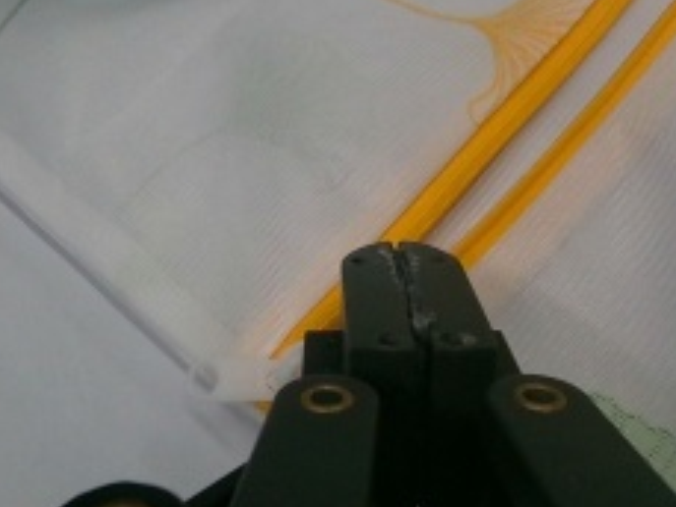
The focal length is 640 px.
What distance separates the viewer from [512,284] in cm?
11.5

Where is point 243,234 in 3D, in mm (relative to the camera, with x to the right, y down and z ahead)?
(-19, -4, 134)

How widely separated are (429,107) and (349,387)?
0.272 feet

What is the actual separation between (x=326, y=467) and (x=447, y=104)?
0.317ft

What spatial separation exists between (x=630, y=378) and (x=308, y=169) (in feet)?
0.25

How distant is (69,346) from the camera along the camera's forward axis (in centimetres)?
13.1

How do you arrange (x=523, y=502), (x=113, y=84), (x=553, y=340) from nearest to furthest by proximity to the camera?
(x=523, y=502) → (x=553, y=340) → (x=113, y=84)

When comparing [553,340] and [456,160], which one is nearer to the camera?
[553,340]

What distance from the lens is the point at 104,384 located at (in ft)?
0.41

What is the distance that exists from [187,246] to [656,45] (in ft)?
0.35

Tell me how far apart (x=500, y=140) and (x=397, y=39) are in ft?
0.12

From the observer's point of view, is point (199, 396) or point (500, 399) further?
point (199, 396)

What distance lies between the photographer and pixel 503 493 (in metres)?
0.07

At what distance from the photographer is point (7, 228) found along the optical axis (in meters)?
0.15

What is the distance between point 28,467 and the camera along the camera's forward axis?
0.394 ft

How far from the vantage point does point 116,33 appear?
17.0 cm

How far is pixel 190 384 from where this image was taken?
12.0 cm

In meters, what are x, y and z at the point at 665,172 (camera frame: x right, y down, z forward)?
(0.062, -0.015, 0.119)

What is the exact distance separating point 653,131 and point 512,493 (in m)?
0.09

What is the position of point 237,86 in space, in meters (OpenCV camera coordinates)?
(-0.024, -0.039, 0.153)

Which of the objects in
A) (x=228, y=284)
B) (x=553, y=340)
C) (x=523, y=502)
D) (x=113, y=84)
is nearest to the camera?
(x=523, y=502)

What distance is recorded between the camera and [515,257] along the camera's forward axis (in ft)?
0.39

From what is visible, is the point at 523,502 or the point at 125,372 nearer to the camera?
the point at 523,502
